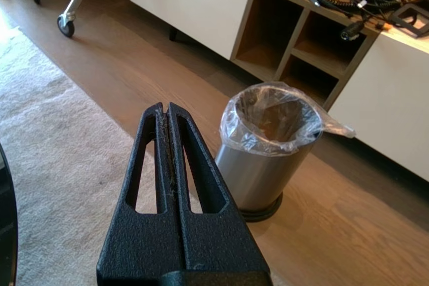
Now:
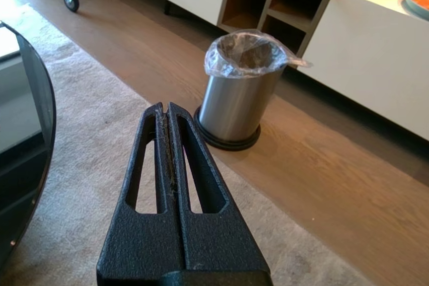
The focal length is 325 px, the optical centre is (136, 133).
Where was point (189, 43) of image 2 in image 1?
[198, 77]
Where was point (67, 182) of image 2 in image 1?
[51, 268]
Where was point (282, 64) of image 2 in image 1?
[317, 131]
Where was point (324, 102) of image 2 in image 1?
[355, 155]
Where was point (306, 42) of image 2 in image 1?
[338, 90]
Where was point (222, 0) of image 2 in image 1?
[237, 33]
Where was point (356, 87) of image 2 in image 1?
[399, 147]
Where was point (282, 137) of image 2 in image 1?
[308, 202]
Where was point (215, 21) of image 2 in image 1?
[228, 56]
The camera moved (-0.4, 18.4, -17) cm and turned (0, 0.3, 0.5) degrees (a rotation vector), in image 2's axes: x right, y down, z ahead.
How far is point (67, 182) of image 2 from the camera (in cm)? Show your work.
In image 1: (51, 268)
Lens distortion: small
Without the rotation = (51, 268) rotated by (0, -0.3, -0.5) degrees = (50, 269)
Parallax in y = 269 - 182 = 87 px
Pixels from centre = 269 - 133 = 136 px
Depth = (focal length * move down - pixels from centre * move ahead) / parallax = (325 * 18.4 - 136 * (-17)) / 87 = (5980 - (-2312)) / 87 = 8292 / 87 = 95.3 cm
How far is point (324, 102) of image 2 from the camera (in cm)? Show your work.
In image 1: (355, 155)
Lens distortion: small
Without the rotation = (355, 155) rotated by (0, -0.3, -0.5) degrees = (353, 153)
Parallax in y = 153 - 102 = 51 px
Pixels from centre = 153 - 133 = 20 px
Depth = (focal length * move down - pixels from centre * move ahead) / parallax = (325 * 18.4 - 20 * (-17)) / 51 = (5980 - (-340)) / 51 = 6320 / 51 = 123.9 cm
